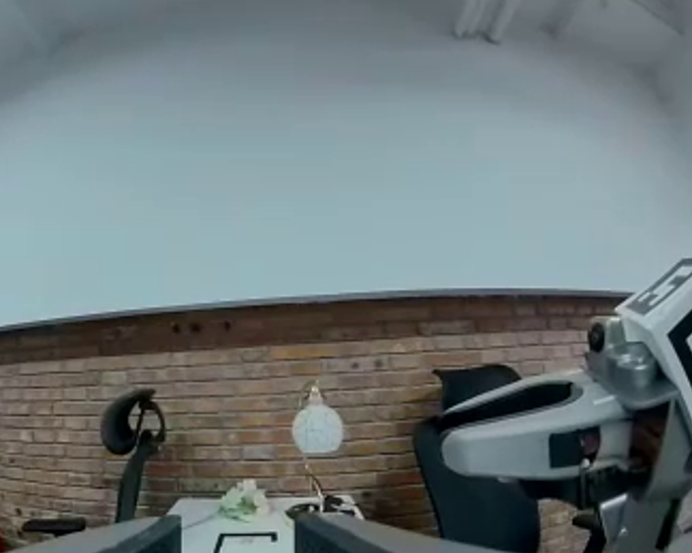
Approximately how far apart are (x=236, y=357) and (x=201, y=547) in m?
0.633

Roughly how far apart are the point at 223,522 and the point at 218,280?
2.459 feet

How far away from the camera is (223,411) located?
977 millimetres

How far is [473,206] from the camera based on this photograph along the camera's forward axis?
48.72 inches

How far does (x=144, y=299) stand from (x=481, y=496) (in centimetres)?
123.8

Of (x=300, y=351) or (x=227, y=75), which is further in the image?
(x=227, y=75)

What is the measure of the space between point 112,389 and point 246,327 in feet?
1.870

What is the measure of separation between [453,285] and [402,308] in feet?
0.651

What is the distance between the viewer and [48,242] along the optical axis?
0.910 metres

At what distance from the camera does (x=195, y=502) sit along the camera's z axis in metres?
0.792

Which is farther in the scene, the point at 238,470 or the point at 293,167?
the point at 293,167

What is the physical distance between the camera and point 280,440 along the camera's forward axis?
0.986 m

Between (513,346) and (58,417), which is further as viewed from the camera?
(513,346)

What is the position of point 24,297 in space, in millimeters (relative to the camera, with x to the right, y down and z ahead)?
(-1176, 3, 829)

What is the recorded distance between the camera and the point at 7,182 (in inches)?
37.51

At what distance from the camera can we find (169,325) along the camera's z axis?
102.9 centimetres

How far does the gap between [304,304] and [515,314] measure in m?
0.839

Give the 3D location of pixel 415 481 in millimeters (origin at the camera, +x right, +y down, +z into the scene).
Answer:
(290, 706, 1035)

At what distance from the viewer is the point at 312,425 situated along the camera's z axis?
0.727 meters

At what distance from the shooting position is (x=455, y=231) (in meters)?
1.188

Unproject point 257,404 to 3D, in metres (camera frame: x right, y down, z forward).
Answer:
(-0.289, 0.434, 1.008)
